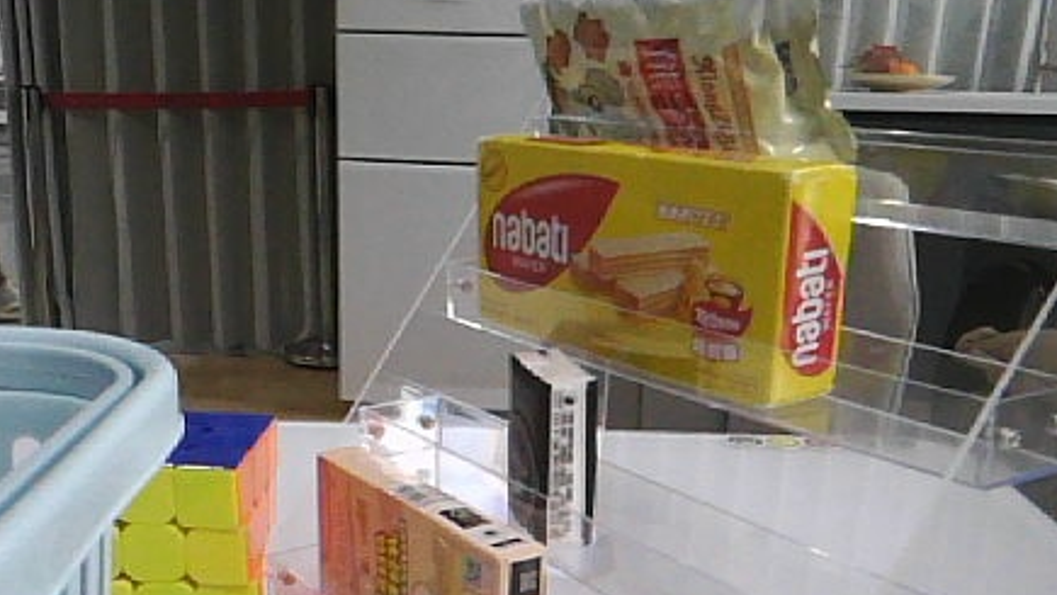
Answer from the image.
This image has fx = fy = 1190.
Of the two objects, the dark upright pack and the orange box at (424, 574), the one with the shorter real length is the dark upright pack.
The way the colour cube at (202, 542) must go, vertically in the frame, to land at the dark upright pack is up.
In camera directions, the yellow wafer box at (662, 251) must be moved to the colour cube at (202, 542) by 20.2 centimeters to the left, 12.4 centimeters down and 7.2 centimeters forward.
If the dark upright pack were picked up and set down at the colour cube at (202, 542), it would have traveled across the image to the left.
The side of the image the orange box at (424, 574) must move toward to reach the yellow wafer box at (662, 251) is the right.
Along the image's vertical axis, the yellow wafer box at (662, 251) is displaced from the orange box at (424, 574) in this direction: up.
